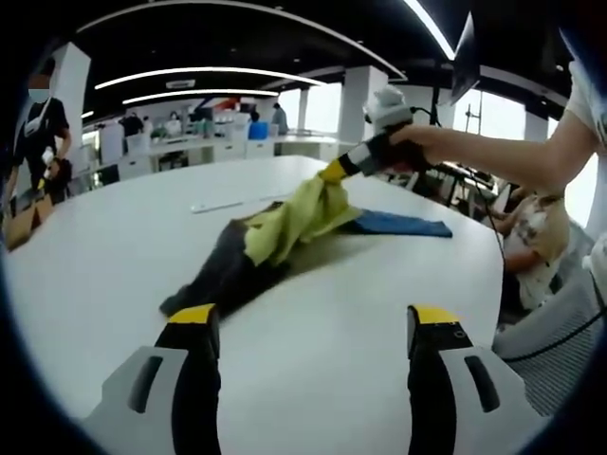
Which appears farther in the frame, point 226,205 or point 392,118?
point 226,205

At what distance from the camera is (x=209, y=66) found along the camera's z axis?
3.02 metres

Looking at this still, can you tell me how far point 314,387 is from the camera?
0.445 ft

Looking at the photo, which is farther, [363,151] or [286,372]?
[363,151]

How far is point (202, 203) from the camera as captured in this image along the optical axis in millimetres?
468

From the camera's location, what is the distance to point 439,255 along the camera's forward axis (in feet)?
1.12

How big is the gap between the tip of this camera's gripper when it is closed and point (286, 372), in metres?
0.09

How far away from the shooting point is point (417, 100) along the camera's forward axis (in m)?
3.36

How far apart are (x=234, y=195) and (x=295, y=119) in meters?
5.88

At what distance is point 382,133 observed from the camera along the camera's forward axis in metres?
0.26

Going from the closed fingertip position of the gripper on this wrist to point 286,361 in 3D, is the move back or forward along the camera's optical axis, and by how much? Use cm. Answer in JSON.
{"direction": "forward", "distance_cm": 3.4}

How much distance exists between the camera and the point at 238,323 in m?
0.19

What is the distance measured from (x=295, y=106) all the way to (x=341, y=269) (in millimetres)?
6282

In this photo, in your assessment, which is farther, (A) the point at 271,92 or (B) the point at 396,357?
(A) the point at 271,92

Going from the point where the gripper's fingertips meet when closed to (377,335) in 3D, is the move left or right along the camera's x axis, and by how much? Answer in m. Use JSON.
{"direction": "right", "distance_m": 0.075}

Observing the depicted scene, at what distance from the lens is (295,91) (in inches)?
205.41

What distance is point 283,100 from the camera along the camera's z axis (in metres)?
5.63

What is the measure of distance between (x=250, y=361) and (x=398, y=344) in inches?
6.12

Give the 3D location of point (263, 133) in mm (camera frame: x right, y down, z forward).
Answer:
(-626, -1177, 2376)

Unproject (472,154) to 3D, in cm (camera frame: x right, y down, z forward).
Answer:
(23.4, -10.1, 20.9)

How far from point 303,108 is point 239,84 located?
2.17 m

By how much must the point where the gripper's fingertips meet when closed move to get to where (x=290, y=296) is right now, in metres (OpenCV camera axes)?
(-0.023, 0.039, 0.114)

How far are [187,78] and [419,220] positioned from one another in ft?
19.41

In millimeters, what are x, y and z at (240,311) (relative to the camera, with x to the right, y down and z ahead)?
(-82, 101, 207)

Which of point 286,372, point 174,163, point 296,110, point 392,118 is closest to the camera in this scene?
point 286,372

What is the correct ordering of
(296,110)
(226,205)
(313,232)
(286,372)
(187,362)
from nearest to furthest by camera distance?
(187,362)
(286,372)
(313,232)
(226,205)
(296,110)

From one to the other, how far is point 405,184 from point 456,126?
2.29 m
